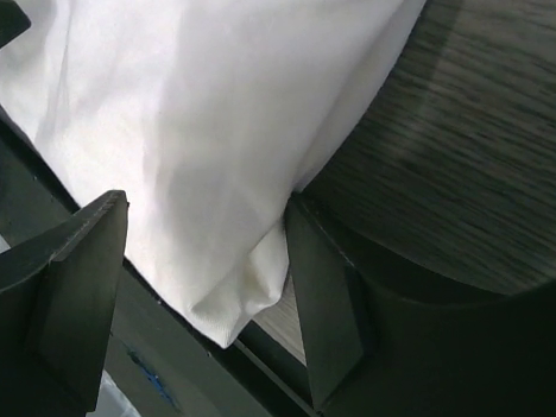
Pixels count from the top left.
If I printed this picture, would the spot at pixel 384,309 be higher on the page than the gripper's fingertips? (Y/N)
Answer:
N.
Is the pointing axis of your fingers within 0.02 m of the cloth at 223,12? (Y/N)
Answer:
N
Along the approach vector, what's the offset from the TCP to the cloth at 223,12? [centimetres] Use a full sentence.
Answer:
The cloth at 223,12 lies ahead of the gripper tips, along the gripper axis, by 2.6 cm.
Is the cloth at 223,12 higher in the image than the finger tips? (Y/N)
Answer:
Y.
